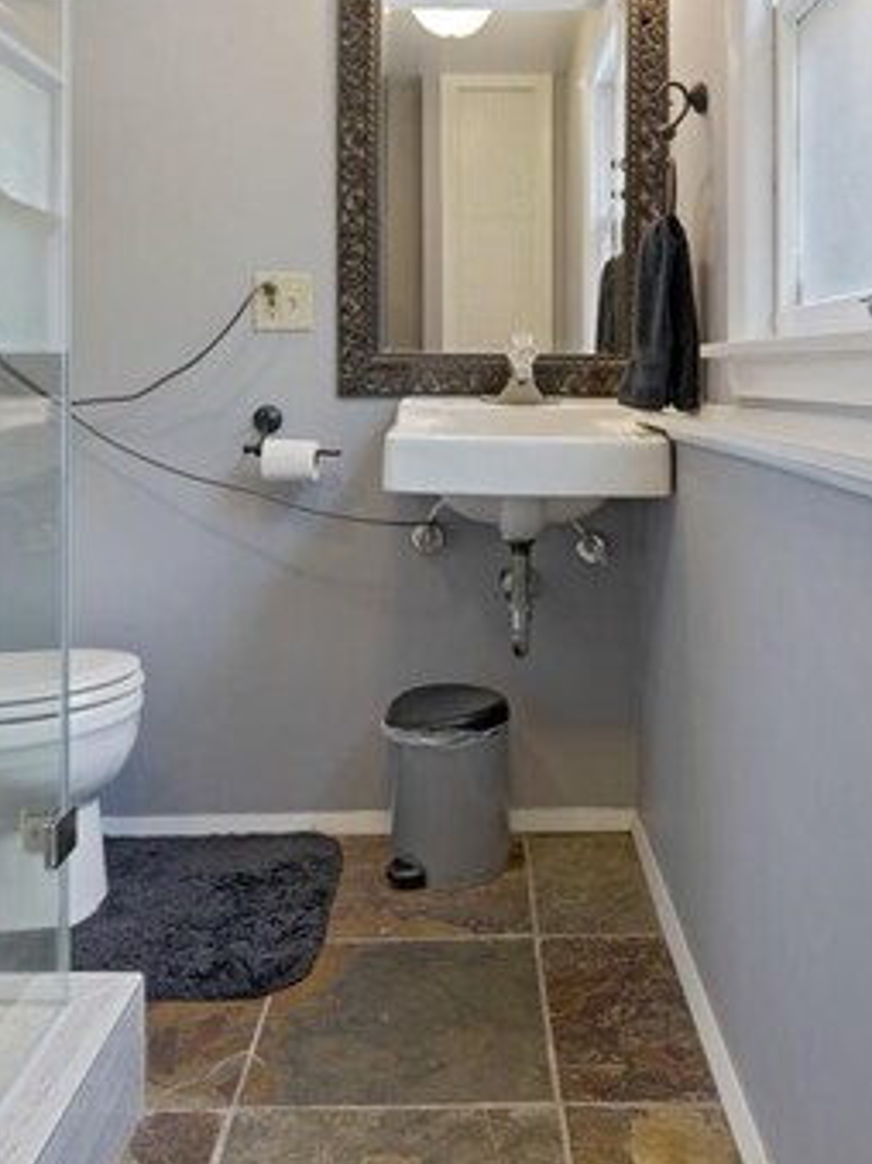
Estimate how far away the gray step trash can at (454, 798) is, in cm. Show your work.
Edges: (445, 682), (448, 888)
Physical size ≈ 39.4 cm
Size in the image = √((448 − 445)² + (888 − 682)²) = 206 px
Focal length ≈ 970 px
Depth = focal length × physical size / size in the image = 970 × 39.4 / 206 = 185.5 cm
